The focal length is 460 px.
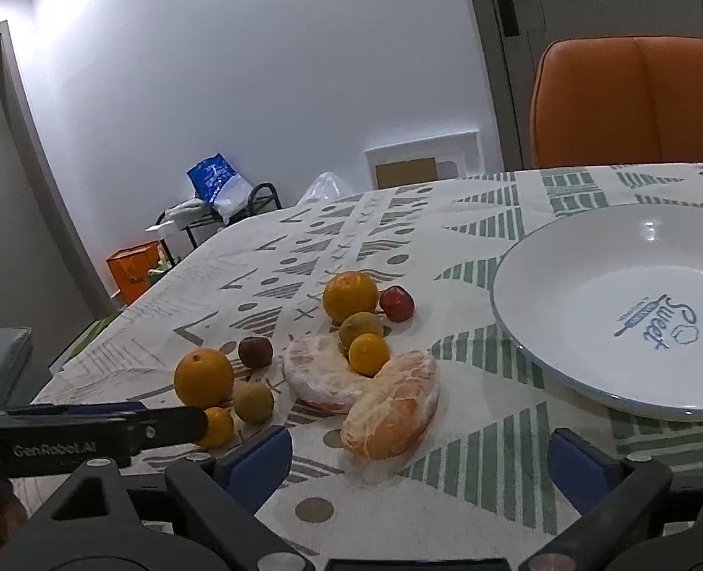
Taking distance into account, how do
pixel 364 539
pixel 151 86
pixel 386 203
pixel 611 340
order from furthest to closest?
pixel 151 86
pixel 386 203
pixel 611 340
pixel 364 539

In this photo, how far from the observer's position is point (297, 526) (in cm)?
19.4

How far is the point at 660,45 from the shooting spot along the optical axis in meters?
0.611

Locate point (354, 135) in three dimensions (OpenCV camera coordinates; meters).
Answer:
(0.002, -0.622, 1.842)

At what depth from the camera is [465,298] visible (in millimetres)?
311

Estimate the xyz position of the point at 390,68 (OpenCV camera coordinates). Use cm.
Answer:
(12.8, -84.5, 165.4)

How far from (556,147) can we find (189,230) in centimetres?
198.2

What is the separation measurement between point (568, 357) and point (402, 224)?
0.260 metres

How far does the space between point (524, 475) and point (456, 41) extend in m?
1.690

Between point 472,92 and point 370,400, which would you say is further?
point 472,92

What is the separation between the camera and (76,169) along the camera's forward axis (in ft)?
8.010

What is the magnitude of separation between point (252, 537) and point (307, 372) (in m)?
0.209

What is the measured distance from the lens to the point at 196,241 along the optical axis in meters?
2.322

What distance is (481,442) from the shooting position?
0.205 meters

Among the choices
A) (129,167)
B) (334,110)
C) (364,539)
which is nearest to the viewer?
(364,539)

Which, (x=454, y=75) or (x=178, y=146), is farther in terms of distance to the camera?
(x=178, y=146)

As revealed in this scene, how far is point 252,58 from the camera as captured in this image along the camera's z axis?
1.793 m

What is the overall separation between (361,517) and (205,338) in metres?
0.240

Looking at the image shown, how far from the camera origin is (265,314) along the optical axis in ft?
1.238

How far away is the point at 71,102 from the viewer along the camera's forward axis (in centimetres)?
219.6

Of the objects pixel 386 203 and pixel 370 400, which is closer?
pixel 370 400

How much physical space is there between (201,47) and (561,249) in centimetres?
205.1

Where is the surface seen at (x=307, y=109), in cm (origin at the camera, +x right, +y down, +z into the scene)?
(-20.2, -74.3, 184.8)
